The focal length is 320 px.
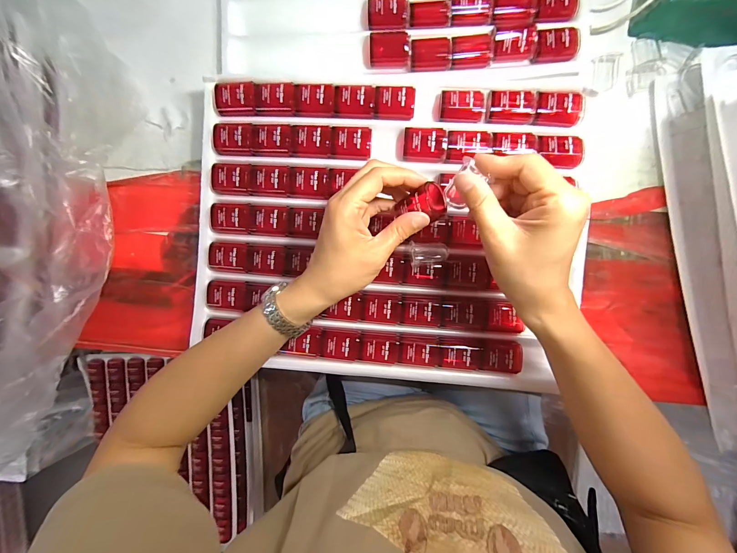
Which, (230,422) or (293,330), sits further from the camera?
(230,422)

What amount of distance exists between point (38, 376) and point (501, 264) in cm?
39.4

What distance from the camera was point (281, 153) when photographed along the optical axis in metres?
0.322

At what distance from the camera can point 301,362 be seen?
0.325 m

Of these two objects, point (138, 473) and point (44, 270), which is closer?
point (138, 473)

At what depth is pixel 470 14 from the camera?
0.328 m

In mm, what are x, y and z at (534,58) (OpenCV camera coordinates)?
(175, -230, 332)

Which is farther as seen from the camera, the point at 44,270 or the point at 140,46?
the point at 140,46

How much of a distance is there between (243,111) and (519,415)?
19.17 inches

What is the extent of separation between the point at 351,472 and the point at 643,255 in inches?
15.08

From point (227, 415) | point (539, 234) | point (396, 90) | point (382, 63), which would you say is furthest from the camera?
point (227, 415)

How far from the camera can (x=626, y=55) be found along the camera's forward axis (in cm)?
33.9

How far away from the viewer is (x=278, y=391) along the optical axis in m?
0.713

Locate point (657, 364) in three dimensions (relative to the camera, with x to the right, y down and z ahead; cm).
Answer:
(31.5, 9.6, 34.3)

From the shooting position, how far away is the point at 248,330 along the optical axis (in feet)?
0.845

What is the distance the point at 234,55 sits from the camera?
1.160 feet

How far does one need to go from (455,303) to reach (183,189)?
33.8 centimetres

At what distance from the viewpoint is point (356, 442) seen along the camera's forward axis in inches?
14.21

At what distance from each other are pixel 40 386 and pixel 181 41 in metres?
0.388

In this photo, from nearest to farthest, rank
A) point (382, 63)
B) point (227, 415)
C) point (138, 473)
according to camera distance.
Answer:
point (138, 473) < point (382, 63) < point (227, 415)

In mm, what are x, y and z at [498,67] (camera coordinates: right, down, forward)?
(140, -225, 339)

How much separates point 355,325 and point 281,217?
13.3 cm

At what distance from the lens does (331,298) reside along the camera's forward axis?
0.840 ft
